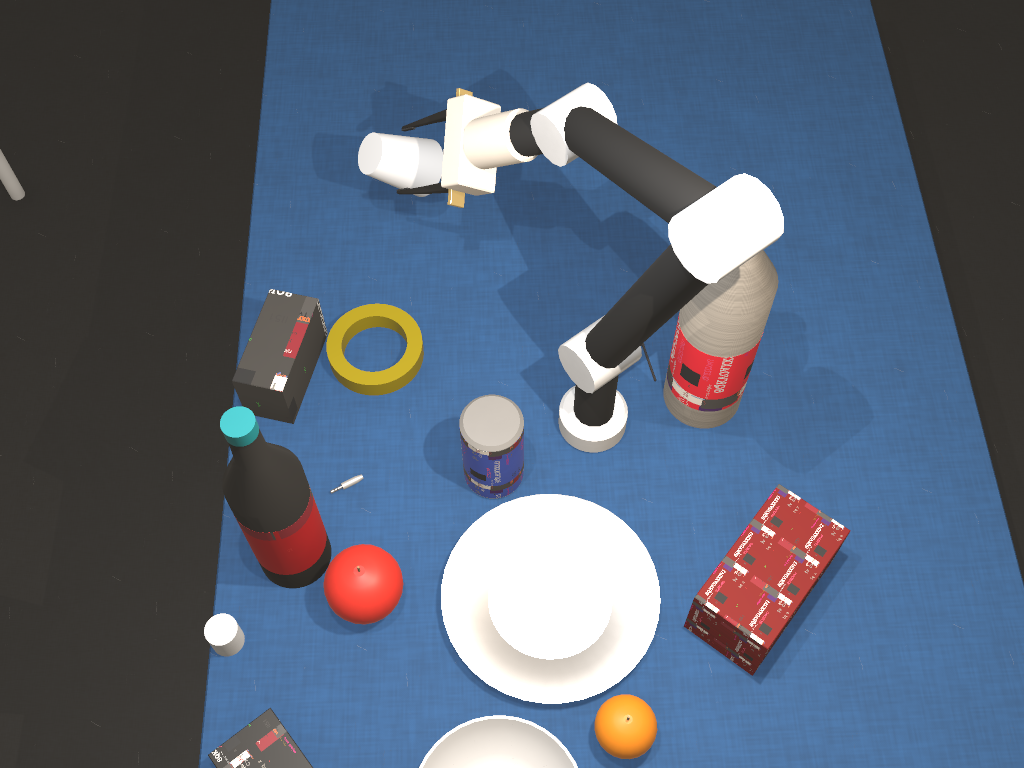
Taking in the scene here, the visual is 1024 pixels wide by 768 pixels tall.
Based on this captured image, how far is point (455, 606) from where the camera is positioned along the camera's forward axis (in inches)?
48.14

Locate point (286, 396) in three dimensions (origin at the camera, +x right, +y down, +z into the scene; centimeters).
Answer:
(-24.7, 1.4, 129.9)

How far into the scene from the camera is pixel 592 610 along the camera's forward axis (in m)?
1.230

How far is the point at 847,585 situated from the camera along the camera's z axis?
1.246 m

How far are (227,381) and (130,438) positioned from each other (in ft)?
0.637

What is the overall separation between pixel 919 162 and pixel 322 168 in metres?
1.370

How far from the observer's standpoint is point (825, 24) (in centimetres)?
165.5

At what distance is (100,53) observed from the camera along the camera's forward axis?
254.7 cm

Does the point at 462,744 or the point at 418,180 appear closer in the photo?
the point at 462,744

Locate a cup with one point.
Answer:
(401, 160)

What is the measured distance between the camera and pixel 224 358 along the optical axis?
216.3 cm

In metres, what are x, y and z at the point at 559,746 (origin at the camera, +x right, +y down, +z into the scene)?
(0.045, 0.343, 1.125)

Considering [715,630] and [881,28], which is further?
[881,28]

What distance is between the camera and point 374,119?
61.95 inches

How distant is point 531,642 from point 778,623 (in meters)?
0.250

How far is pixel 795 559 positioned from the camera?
1167 millimetres

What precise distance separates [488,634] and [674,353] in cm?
35.4

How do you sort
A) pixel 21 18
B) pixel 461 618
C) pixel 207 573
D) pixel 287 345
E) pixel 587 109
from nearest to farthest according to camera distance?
1. pixel 587 109
2. pixel 461 618
3. pixel 287 345
4. pixel 207 573
5. pixel 21 18
